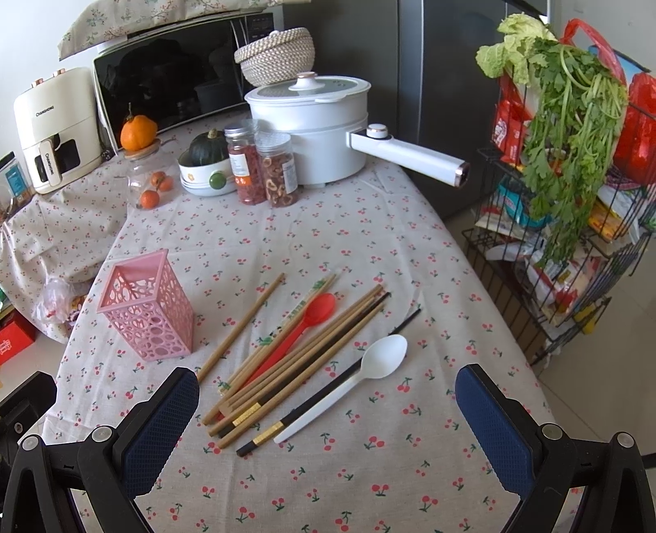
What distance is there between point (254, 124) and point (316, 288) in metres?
0.297

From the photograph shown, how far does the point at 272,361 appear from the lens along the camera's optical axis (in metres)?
0.304

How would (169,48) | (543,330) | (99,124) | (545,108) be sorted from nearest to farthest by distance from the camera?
(545,108), (543,330), (169,48), (99,124)

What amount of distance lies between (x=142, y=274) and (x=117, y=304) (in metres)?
0.072

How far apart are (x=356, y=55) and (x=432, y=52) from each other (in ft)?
0.742

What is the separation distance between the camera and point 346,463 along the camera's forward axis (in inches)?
8.79

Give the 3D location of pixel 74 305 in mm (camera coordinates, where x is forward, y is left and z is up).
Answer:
(589, 679, -79)

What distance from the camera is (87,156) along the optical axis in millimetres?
538

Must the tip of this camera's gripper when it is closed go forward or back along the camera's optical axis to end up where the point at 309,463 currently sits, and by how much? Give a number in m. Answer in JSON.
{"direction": "forward", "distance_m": 0.097}

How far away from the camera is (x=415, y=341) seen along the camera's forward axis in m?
0.314

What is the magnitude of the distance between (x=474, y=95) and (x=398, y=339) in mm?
782

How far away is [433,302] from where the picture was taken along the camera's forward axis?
13.81 inches

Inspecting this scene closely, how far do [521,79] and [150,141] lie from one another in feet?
2.127

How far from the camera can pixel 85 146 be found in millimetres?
523

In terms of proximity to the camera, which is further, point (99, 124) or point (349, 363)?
point (99, 124)

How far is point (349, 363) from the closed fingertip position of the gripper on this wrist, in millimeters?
184

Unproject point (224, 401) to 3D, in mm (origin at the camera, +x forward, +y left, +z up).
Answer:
(270, 104, -124)

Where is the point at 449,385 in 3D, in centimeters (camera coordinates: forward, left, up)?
(26.9, -11.9, -10.8)

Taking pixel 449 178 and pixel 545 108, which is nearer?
pixel 545 108

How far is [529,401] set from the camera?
0.789 feet

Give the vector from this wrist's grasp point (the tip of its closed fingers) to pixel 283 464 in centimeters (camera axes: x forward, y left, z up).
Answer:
(9.7, 4.1, -12.9)

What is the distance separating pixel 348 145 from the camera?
1.644ft

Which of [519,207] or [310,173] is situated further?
[310,173]

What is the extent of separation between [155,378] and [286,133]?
0.415 m

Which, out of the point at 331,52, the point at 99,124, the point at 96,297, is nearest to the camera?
the point at 96,297

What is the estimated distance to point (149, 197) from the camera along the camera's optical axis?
0.538 metres

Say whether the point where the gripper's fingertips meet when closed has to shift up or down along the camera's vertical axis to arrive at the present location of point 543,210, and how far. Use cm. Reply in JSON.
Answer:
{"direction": "up", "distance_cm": 11.4}
